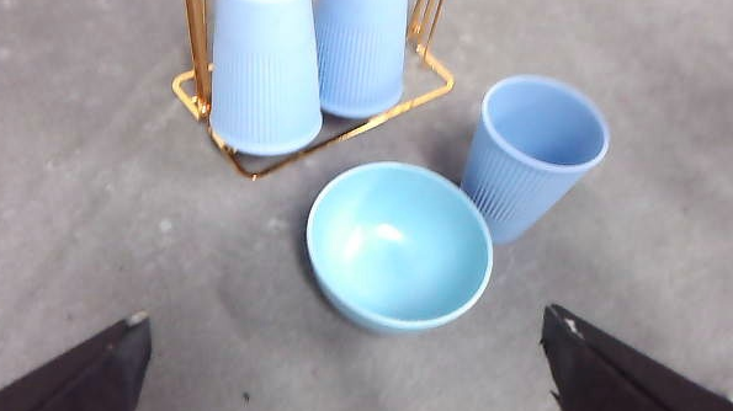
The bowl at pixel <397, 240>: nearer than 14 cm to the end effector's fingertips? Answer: nope
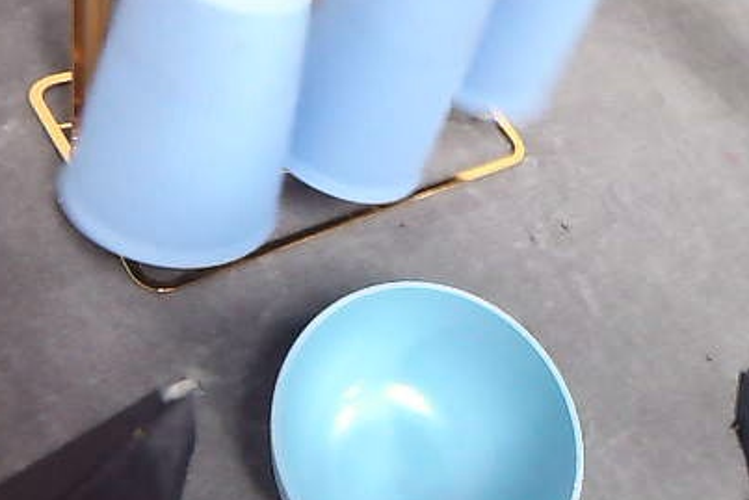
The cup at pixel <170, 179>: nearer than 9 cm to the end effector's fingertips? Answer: nope
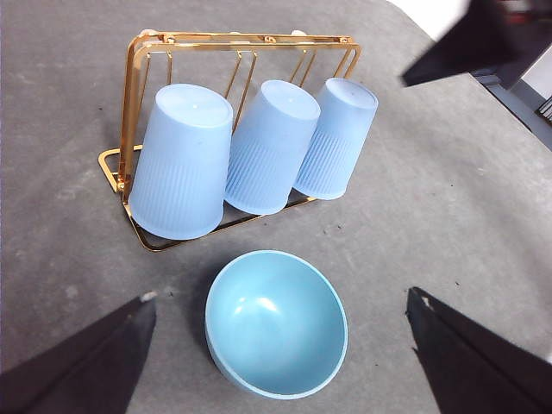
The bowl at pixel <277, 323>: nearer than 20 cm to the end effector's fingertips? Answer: nope
